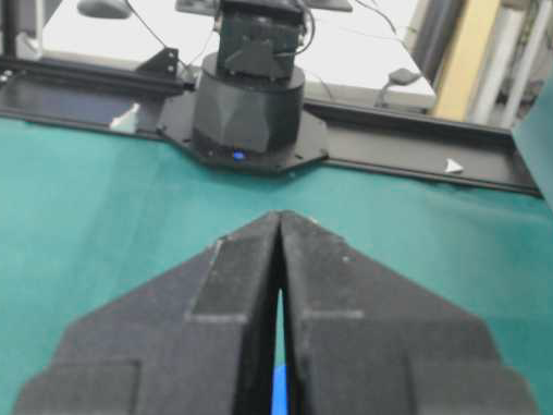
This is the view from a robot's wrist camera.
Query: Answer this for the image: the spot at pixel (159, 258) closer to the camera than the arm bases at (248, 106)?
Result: yep
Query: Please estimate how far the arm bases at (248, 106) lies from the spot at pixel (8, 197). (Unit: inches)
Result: ~8.4 inches
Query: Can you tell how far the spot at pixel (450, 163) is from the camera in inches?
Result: ~29.2 inches
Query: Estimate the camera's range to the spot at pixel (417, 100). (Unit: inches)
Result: ~40.4 inches
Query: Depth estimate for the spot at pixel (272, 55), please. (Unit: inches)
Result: ~23.4 inches
